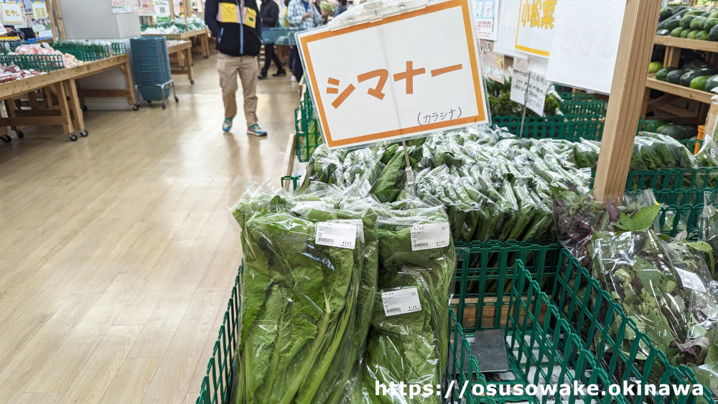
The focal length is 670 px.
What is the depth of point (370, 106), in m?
2.305
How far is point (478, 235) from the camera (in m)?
2.284
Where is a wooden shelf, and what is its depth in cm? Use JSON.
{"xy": [678, 90], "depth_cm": 453.2}
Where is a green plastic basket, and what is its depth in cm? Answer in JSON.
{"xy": [306, 130], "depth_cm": 306.1}
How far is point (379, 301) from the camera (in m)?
2.060
